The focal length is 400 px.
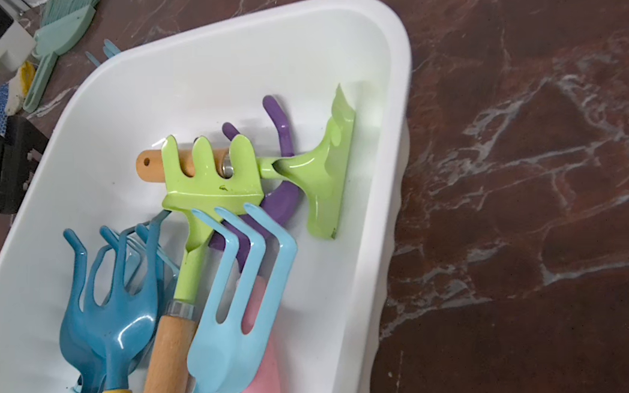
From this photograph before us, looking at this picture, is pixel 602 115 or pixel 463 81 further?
pixel 463 81

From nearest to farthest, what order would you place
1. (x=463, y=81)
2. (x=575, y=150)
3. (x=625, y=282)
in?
1. (x=625, y=282)
2. (x=575, y=150)
3. (x=463, y=81)

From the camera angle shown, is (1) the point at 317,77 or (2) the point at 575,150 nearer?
(2) the point at 575,150

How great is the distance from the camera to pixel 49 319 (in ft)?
0.86

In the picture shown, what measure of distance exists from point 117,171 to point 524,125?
27.1 cm

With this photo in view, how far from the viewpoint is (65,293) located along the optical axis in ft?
0.89

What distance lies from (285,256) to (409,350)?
0.238 feet

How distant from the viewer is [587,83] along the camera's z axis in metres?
0.21

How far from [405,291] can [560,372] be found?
69 millimetres

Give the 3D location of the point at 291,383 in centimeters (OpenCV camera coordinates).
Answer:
(-1.2, 9.2, 20.4)

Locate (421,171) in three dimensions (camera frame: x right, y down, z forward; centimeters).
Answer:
(5.7, -1.1, 23.0)

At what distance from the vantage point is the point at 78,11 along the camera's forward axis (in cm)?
51.4

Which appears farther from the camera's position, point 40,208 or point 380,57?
point 40,208

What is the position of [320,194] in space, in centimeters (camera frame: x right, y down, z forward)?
(0.2, 0.0, 23.5)

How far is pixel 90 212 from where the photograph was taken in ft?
0.94

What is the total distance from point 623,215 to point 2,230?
0.51m

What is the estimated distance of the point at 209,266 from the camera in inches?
10.15

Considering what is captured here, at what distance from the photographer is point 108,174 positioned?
0.30m

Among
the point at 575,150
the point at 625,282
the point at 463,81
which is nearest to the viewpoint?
the point at 625,282

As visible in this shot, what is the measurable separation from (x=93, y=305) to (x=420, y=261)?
0.21m

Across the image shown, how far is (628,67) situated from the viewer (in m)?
0.21

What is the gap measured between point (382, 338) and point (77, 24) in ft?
1.69

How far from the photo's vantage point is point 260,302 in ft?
0.70
